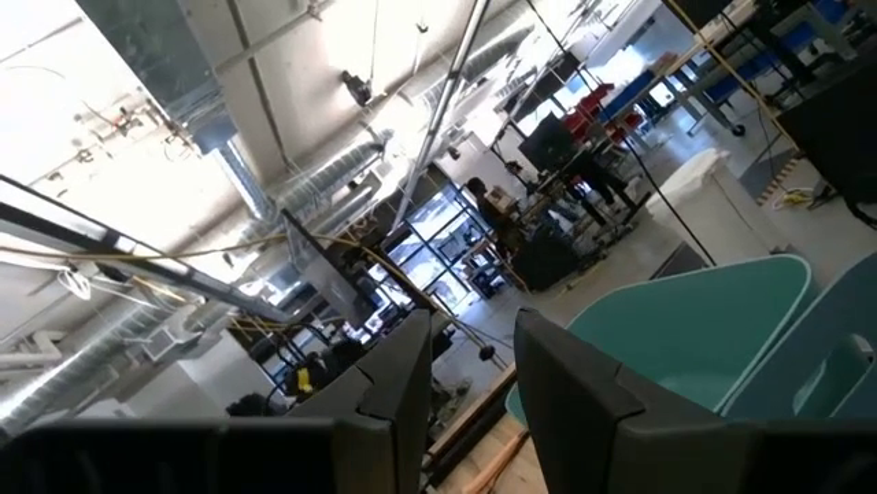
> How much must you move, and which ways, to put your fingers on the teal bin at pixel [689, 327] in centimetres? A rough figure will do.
right: 24, down: 16, forward: 28
